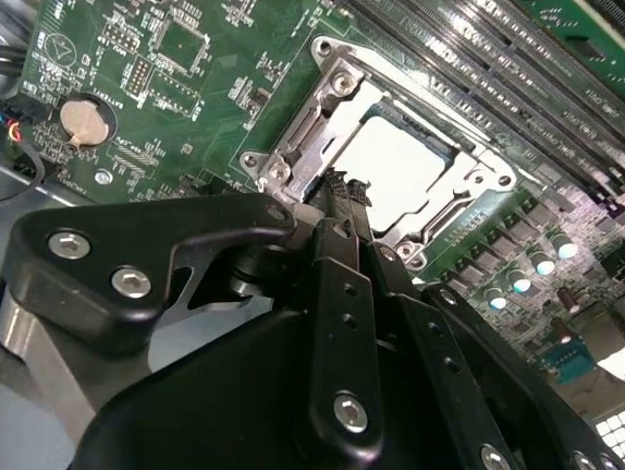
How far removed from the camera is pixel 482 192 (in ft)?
0.617

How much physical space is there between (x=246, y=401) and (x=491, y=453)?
3.9 cm

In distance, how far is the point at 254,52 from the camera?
6.33 inches

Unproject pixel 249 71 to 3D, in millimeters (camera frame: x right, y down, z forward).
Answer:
(-24, -63, 165)

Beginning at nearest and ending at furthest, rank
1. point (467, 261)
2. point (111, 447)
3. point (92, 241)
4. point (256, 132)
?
1. point (111, 447)
2. point (92, 241)
3. point (256, 132)
4. point (467, 261)

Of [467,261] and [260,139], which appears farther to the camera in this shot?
[467,261]

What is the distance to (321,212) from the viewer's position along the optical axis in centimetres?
13.5

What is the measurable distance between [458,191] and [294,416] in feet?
0.477

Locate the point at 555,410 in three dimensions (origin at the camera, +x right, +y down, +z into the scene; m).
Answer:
(0.051, 0.036, 0.090)

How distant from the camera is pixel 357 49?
0.156 m

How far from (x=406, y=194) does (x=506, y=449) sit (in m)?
0.125

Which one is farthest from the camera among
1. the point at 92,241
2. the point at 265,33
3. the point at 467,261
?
the point at 467,261

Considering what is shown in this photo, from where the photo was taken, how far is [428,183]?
0.591ft

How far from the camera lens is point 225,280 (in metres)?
0.106

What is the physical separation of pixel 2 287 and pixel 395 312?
76 mm

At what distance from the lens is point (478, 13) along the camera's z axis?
146 millimetres

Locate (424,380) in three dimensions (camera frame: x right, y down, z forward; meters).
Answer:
(0.020, 0.027, 0.080)

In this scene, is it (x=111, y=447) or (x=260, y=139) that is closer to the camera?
(x=111, y=447)

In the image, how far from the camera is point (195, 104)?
0.174m

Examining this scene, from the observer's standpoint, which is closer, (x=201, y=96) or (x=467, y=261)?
(x=201, y=96)

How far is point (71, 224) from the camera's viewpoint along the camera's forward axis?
7.4cm

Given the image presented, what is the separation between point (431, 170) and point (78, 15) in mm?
148

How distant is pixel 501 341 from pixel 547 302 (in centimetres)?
13.5
